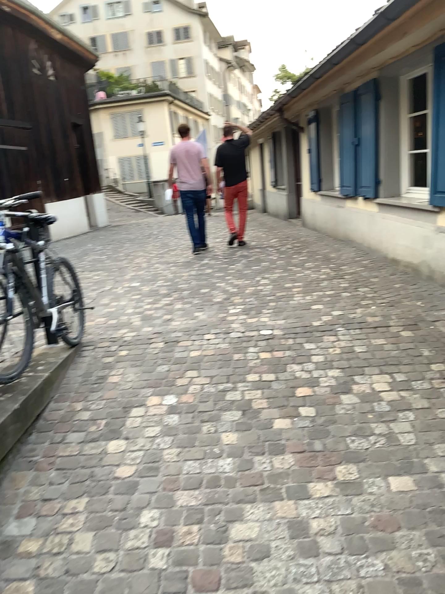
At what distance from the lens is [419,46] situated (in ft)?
13.8

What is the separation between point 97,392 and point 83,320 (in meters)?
0.64

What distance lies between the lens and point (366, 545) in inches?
68.2

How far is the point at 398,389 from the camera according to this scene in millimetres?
2688

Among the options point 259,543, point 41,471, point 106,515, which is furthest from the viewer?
point 41,471

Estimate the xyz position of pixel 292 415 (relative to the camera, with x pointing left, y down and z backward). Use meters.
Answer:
(-0.36, 0.62, -2.56)

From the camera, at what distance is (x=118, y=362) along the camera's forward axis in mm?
3389

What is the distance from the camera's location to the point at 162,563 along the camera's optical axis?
1.73 meters

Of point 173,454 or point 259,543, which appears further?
point 173,454

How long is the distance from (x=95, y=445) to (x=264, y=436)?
0.84 meters

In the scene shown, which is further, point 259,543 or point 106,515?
point 106,515

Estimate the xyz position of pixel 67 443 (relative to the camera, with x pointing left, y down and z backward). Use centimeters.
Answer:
(79, 74, -249)

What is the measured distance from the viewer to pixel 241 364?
3170mm

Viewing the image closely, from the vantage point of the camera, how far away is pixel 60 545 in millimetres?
1853

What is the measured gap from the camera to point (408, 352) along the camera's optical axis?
3105 mm

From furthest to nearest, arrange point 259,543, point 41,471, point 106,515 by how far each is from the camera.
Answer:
1. point 41,471
2. point 106,515
3. point 259,543

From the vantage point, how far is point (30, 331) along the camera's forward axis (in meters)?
2.65

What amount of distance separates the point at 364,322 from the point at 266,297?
3.58 feet

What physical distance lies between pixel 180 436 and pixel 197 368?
2.41 feet

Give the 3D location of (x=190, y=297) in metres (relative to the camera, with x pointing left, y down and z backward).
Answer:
(0.32, 0.02, -4.75)

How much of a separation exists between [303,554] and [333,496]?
320mm

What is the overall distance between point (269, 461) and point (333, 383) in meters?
0.80
